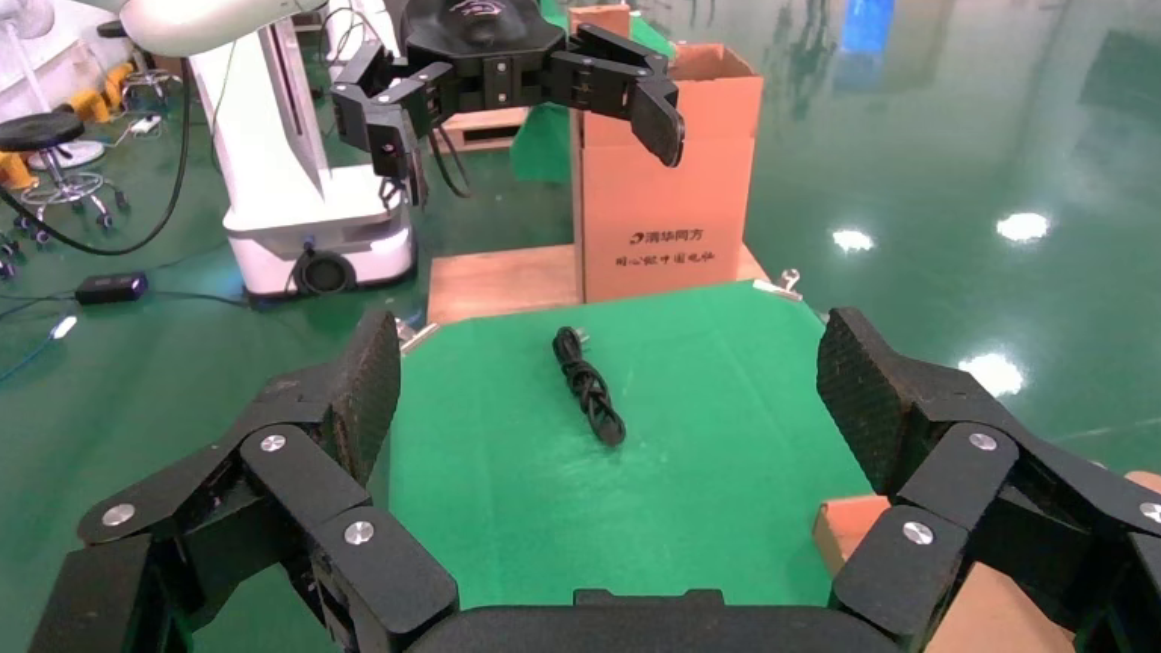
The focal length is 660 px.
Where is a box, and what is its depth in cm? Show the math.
Pixel: (662, 213)
Opposite edges: (579, 176), (751, 168)
Apparent span = √((751 - 579)² + (176 - 168)²) = 172 px
Physical span ≈ 35.4 cm
Depth = focal length × physical span / apparent span = 660 × 35.4 / 172 = 135.8 cm
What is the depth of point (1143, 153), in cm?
243.7
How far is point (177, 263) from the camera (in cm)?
220.3
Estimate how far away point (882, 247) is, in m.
1.97
